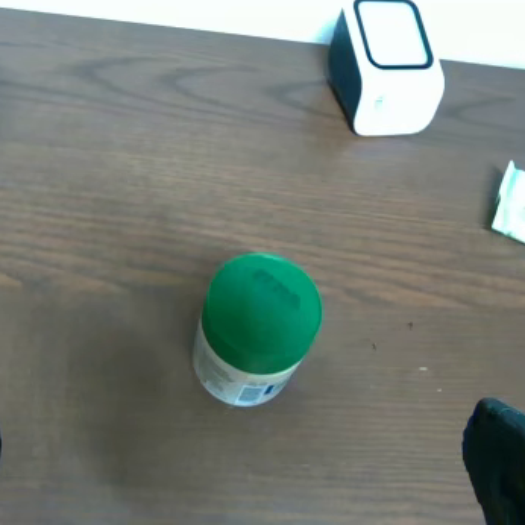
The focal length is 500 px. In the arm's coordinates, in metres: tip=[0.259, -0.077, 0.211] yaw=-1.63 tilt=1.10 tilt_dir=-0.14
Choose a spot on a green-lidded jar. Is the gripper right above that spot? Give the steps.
Green-lidded jar: pixel (260, 325)
Spot straight below the gripper: below the image
Offset right in the image ≈ 0.038 m
Offset up in the image ≈ 0.095 m
Image right, in the arm's axes = (cos(yaw), sin(yaw)) = (cos(-1.63), sin(-1.63)) = (-0.059, -0.998)
Image up, in the arm's axes = (-sin(yaw), cos(yaw)) = (0.998, -0.059)
Move = offset right * image right + offset up * image up = 0.038 * (-0.059, -0.998) + 0.095 * (0.998, -0.059) = (0.093, -0.044) m
New position = tip + move = (0.259, -0.077) + (0.093, -0.044) = (0.352, -0.121) m
Distance to move = sqrt(0.093^2 + (-0.044)^2) = 0.103 m
Lined up (within 0.02 m)? 0.103 >= 0.02, so no
